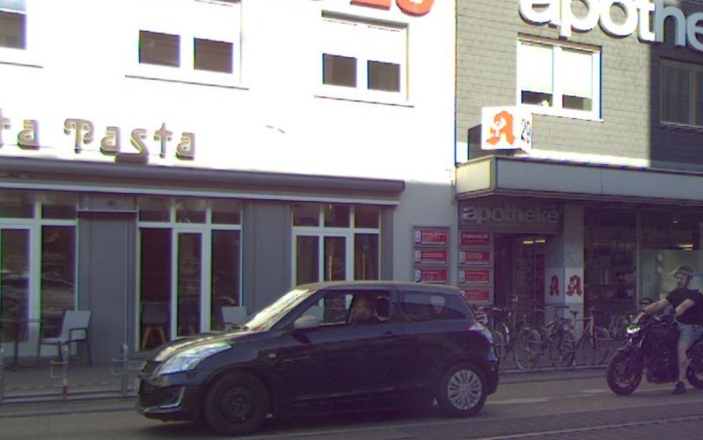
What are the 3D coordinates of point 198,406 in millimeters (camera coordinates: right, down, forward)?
(-1409, 1714, 8662)

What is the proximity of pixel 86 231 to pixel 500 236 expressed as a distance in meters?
9.74

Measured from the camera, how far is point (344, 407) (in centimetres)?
996

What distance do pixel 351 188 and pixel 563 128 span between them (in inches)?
201

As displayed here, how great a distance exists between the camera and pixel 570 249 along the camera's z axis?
18.9 meters

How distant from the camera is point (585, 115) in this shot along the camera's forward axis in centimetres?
1905

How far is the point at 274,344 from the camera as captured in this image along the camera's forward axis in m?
8.79

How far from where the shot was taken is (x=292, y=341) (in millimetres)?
8901

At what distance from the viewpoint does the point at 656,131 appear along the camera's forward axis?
19724 mm

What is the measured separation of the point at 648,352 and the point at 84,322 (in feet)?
30.8

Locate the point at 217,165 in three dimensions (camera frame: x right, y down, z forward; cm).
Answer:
(-229, -92, 1626)

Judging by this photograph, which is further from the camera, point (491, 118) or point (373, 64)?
point (373, 64)

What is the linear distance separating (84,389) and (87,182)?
4616 mm

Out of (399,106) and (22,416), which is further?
(399,106)

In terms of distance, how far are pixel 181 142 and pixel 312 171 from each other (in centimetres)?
233

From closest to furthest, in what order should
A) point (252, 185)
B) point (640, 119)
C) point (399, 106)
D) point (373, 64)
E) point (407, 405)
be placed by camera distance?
point (407, 405) → point (252, 185) → point (399, 106) → point (640, 119) → point (373, 64)

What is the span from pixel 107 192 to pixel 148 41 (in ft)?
20.8

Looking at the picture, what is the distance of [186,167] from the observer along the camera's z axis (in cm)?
1602

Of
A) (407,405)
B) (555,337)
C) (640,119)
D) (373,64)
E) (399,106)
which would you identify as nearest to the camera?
(407,405)

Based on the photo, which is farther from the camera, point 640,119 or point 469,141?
point 640,119

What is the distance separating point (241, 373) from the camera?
28.6ft

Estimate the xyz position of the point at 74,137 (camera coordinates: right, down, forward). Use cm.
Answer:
(-445, -129, 1559)

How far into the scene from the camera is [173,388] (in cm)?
856
